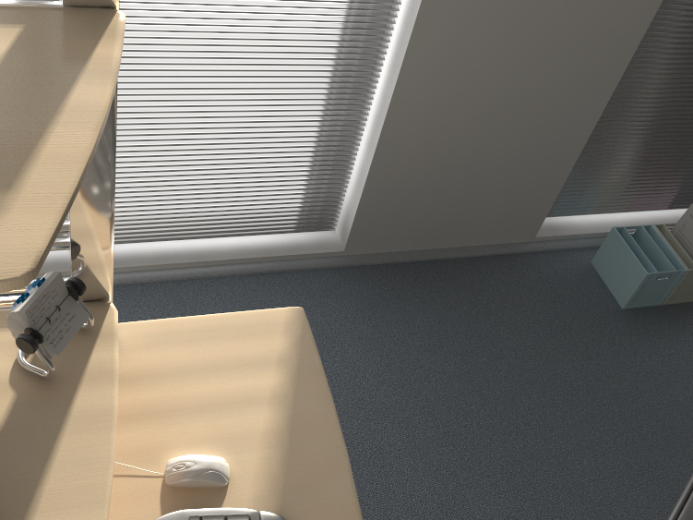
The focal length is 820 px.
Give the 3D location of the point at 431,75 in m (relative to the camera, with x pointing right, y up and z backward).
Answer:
(0.25, 0.55, -2.46)

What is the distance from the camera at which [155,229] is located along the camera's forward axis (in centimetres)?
267

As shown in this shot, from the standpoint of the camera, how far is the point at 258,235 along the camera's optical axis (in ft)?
9.48

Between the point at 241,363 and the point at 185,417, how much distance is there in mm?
172

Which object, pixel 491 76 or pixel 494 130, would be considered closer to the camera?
pixel 491 76

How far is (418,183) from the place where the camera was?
2.79 metres

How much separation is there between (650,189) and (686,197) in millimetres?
223

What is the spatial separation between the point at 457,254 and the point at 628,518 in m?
1.10

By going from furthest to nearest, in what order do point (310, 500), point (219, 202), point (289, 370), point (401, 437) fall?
point (219, 202) → point (401, 437) → point (289, 370) → point (310, 500)

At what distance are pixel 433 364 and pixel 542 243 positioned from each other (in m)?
0.82

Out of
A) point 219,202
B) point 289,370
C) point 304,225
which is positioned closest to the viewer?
point 289,370

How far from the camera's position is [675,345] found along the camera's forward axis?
3.04 metres

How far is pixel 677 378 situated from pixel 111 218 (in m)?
2.28

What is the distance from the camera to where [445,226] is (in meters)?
3.01

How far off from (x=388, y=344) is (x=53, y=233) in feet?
6.67

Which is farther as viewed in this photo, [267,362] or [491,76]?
[491,76]

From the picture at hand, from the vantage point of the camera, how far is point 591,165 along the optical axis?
3122 mm

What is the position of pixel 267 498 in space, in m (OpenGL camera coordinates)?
(-0.14, -0.42, -1.44)

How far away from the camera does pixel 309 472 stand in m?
1.50

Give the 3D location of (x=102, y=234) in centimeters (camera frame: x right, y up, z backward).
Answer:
(-41, 4, -136)

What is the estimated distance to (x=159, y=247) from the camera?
2745 mm

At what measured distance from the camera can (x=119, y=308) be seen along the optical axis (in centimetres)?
259

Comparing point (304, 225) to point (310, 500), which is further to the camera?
point (304, 225)
